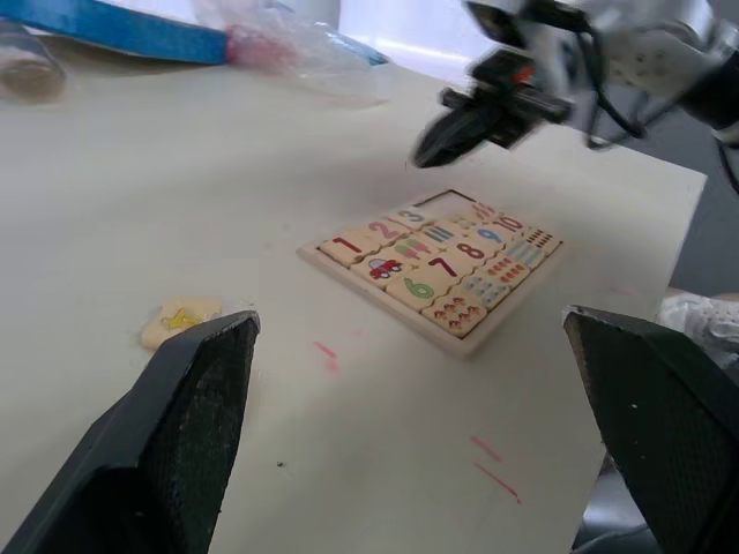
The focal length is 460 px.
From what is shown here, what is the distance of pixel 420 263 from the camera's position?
312 millimetres

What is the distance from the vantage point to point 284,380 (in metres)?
0.210

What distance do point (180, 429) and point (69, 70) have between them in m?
0.591

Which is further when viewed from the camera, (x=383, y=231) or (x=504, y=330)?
(x=383, y=231)

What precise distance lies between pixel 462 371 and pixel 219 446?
179 mm

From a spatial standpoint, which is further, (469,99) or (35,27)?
(35,27)

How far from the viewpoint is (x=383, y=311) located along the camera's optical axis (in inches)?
10.51

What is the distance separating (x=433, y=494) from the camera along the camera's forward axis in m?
0.179

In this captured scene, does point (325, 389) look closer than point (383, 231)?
Yes

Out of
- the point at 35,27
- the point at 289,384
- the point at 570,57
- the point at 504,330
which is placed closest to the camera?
the point at 289,384

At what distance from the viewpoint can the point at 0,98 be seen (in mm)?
404

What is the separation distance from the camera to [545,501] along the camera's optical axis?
0.186 metres

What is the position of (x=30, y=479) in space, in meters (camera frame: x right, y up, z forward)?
(-0.116, -0.069, 0.153)

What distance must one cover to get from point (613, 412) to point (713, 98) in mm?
356

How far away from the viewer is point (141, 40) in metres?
0.496

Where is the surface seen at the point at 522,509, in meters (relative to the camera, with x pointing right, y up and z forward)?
(0.061, -0.093, 0.181)

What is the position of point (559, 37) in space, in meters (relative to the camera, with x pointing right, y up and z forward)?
(0.127, 0.160, 0.301)

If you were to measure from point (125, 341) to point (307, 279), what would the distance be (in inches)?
4.15

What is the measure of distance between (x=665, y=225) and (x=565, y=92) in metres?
0.240

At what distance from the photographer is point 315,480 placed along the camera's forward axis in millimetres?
173

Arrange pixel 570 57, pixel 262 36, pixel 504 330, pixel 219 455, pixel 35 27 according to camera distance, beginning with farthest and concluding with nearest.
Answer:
1. pixel 262 36
2. pixel 35 27
3. pixel 570 57
4. pixel 504 330
5. pixel 219 455

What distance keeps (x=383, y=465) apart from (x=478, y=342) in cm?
10.1

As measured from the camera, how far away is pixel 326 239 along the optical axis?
31.5 cm
